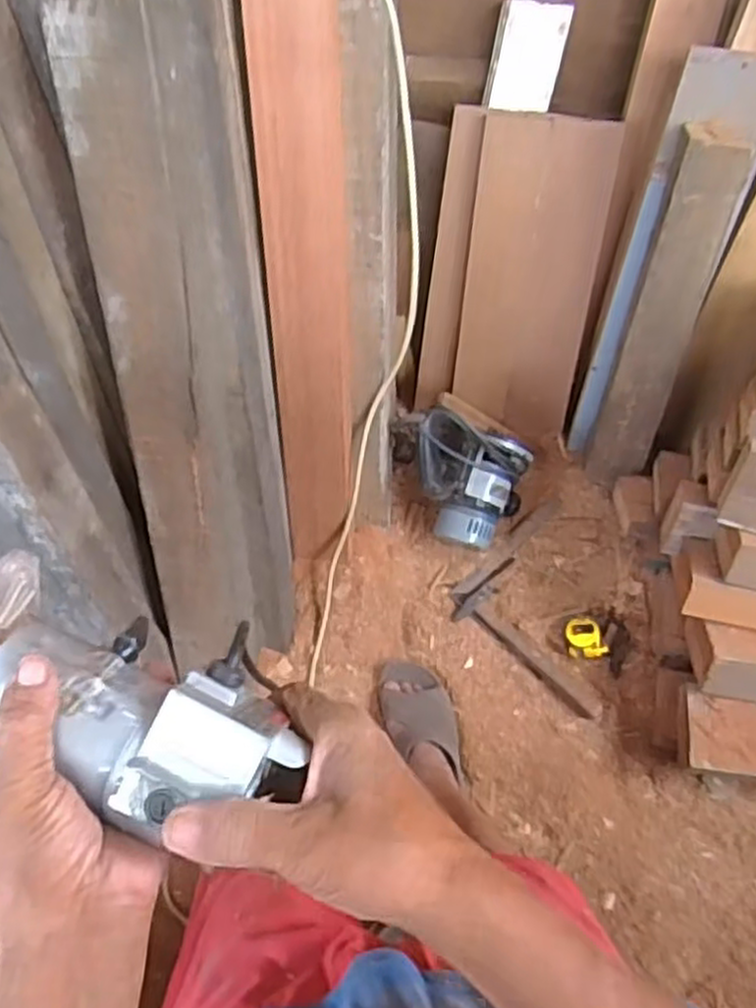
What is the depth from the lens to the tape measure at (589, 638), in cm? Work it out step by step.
Edges: (565, 645), (608, 645)
Physical size parallel to the image plane ≈ 7.2 cm
Size in the image = 608 - 565 = 43 px
Focal length ≈ 770 px
Distance = focal length · physical size / size in the image = 770 · 7.2 / 43 = 128.9 cm
